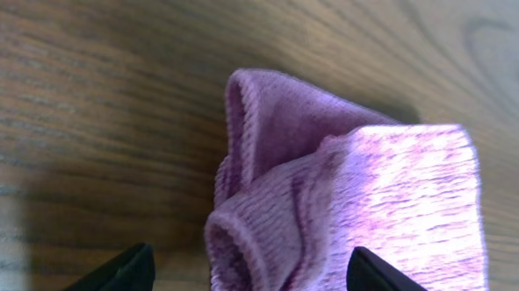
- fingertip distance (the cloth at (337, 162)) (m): 0.045
